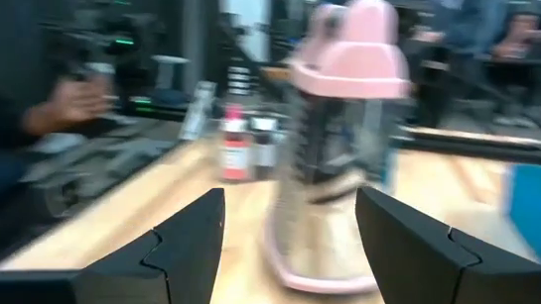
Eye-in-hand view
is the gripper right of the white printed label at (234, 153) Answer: Yes
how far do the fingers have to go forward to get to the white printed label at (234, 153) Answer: 36.0 centimeters
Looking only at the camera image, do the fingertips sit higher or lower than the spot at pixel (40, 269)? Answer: Higher
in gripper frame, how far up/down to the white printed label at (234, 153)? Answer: Down 12.2 centimeters
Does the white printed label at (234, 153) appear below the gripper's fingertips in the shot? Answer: No
